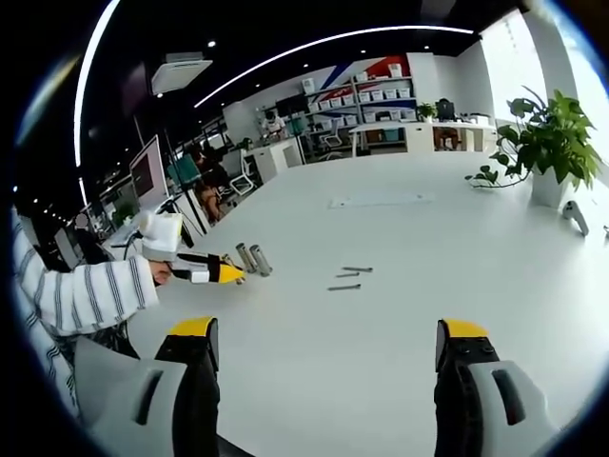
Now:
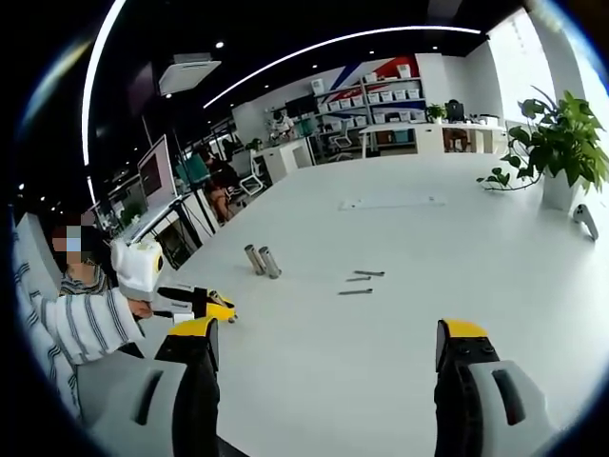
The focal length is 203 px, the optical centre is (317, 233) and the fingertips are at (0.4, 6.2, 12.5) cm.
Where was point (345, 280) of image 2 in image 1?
[333, 277]
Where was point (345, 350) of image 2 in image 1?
[336, 346]
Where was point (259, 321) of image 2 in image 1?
[251, 320]
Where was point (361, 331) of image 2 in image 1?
[350, 327]
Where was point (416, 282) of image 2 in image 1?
[404, 278]
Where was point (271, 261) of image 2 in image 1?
[262, 259]
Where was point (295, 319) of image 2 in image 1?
[286, 316]
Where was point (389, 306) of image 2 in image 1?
[379, 303]
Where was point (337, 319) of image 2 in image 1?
[327, 315]
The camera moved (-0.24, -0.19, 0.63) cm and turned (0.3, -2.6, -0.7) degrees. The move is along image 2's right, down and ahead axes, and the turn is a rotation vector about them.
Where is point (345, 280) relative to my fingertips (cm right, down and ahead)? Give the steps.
Same point in image 1: (333, 277)
Lens distortion: small
Without the rotation = (333, 277) rotated by (-0.3, 2.6, 0.7) degrees = (342, 279)
Disparity in x = 342 - 345 = -3 px, too small to triangulate
Depth: about 33.0 cm
Right of the camera: about 4.6 cm
Down from the camera: about 7.8 cm
Offset = (right, down, depth) - fingertips = (4.6, 7.8, 33.0) - (0.4, 6.2, 12.5) = (4.2, 1.6, 20.5) cm
Between the fingers? no
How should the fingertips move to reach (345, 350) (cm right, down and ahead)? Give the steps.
Same point in image 1: (336, 346)
Lens distortion: too large to triangulate
Depth: about 22.3 cm
Right of the camera: about 3.6 cm
Down from the camera: about 14.7 cm
Offset = (right, down, depth) - fingertips = (3.6, 14.7, 22.3) - (0.4, 6.2, 12.5) = (3.2, 8.5, 9.8) cm
Between the fingers? no
